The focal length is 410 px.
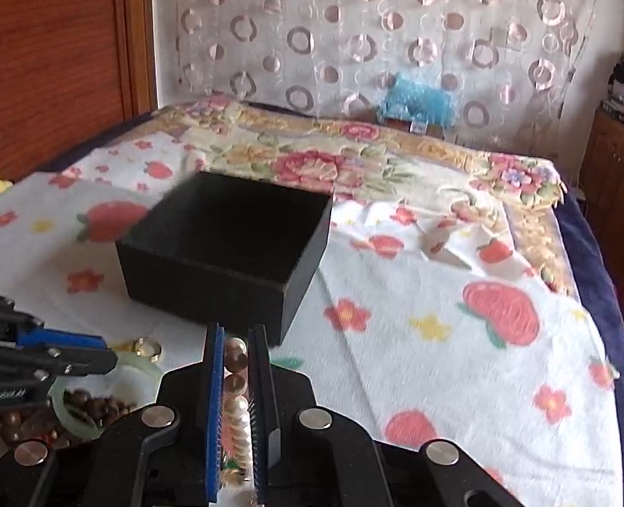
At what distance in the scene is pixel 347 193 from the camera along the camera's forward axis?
1051 millimetres

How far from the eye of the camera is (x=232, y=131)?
1304mm

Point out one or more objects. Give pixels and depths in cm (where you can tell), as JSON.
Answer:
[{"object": "floral cover", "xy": [371, 148], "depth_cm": 129.3}, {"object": "pearl necklace", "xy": [235, 427]}]

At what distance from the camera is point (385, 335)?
295 mm

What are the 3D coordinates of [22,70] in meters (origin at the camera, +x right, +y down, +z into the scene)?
(-0.741, -0.488, 0.794)

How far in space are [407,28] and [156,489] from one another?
6.954 ft

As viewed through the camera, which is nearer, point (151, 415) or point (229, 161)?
point (151, 415)

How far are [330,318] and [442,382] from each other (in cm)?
9.7

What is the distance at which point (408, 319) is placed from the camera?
0.310 metres

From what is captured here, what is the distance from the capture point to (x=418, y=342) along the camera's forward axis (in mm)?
291

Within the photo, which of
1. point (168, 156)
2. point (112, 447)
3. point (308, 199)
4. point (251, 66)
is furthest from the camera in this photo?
point (251, 66)

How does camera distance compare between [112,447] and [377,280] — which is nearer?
[112,447]

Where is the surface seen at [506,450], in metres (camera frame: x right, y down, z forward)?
(0.130, 0.125, 0.219)

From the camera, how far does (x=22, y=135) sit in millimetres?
861

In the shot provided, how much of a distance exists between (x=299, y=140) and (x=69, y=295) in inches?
43.65

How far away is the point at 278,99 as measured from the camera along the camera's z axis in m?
2.122

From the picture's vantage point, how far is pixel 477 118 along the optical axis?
188.7 cm

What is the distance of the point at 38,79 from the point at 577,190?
2.397m
